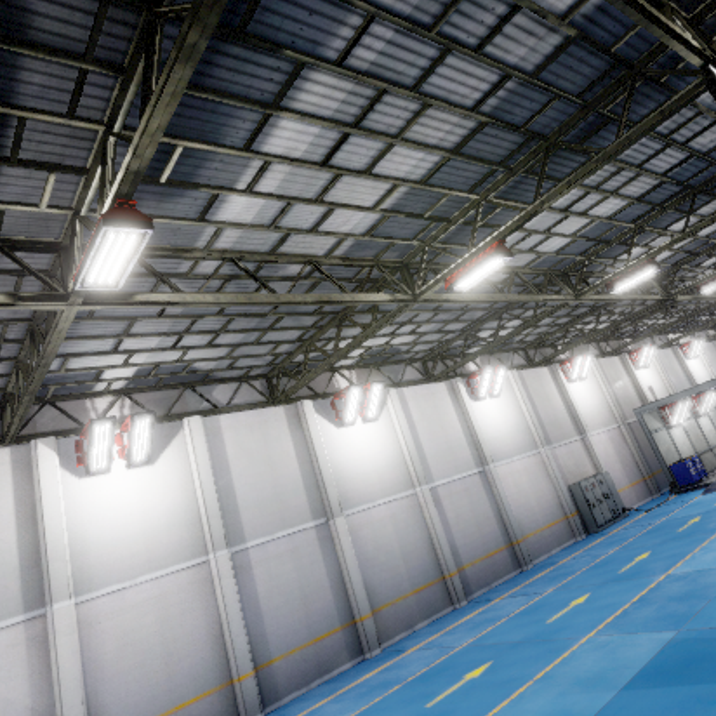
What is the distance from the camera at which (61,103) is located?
21.5ft

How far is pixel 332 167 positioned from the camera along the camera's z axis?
9.24m

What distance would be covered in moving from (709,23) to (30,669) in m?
18.4

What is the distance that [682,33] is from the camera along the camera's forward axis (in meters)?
7.02

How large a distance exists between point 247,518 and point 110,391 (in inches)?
213

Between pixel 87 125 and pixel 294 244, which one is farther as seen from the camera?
pixel 294 244

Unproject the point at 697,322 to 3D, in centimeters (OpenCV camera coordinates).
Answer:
(2492, -274, 3976)

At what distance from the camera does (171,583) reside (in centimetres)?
1537

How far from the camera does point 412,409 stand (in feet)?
74.4

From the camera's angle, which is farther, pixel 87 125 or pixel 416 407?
pixel 416 407

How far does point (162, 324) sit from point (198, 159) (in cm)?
592

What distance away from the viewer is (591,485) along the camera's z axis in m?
26.3

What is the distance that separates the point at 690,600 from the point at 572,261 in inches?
404

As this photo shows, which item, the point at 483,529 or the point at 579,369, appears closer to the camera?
the point at 483,529

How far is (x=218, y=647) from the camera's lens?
1544cm

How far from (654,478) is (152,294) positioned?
3009 cm

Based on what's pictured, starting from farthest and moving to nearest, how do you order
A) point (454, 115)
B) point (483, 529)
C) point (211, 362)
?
point (483, 529)
point (211, 362)
point (454, 115)

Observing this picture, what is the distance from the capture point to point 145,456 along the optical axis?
1592 cm

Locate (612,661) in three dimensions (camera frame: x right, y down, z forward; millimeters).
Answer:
(4601, 5387, 10477)

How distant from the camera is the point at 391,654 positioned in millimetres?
16956

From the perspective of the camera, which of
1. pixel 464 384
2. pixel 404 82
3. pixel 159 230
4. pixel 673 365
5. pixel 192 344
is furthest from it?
pixel 673 365

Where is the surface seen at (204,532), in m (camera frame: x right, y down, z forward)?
(-4.25, 4.75, 16.27)

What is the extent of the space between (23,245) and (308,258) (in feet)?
17.5
